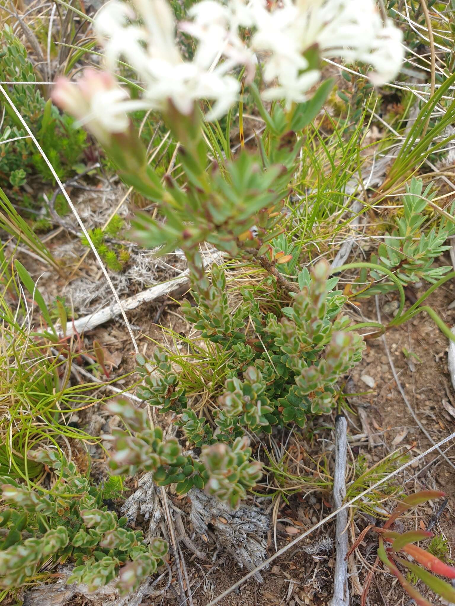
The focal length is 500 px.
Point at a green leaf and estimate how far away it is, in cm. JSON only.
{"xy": [34, 293], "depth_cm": 25.9}
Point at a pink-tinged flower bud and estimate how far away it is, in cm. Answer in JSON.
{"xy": [96, 103], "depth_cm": 13.1}
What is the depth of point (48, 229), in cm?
31.2
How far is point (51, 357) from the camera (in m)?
0.262
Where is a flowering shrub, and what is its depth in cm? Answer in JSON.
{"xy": [250, 392], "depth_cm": 18.7}
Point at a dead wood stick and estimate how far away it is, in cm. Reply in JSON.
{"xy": [134, 300], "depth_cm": 27.3}
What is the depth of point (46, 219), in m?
0.306
